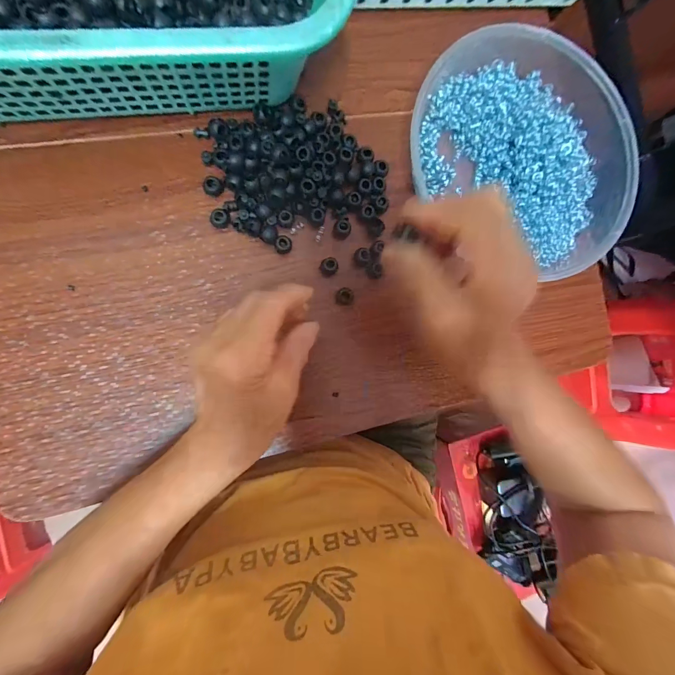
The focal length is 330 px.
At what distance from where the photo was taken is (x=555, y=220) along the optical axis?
0.989 feet

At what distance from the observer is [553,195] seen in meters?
0.296

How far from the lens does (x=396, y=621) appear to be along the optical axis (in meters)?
0.183

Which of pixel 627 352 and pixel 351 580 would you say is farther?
pixel 627 352

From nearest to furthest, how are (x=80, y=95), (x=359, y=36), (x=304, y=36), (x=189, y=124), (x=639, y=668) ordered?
1. (x=639, y=668)
2. (x=304, y=36)
3. (x=80, y=95)
4. (x=189, y=124)
5. (x=359, y=36)

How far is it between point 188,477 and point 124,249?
0.192 m

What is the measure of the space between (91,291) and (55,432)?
0.112m

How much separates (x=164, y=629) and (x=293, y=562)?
78 mm

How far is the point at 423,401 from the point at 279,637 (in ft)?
0.668

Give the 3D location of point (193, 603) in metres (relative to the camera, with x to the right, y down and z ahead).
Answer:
(-0.086, 0.158, 0.194)

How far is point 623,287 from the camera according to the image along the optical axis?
102.0 cm

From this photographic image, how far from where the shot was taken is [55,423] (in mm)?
252

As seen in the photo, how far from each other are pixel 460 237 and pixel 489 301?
3.7 centimetres

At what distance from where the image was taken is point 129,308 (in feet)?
0.868

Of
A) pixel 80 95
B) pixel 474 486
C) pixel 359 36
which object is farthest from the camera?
pixel 474 486

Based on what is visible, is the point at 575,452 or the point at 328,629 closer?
the point at 328,629

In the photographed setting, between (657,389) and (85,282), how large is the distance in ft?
4.718

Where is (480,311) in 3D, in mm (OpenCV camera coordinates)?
(78, -14, 177)

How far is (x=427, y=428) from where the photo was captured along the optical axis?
1.463 feet

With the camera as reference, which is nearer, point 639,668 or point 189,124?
point 639,668

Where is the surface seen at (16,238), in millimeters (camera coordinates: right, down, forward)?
(-247, -76, 250)

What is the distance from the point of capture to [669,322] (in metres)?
0.899

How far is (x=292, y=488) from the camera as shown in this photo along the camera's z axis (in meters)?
0.292
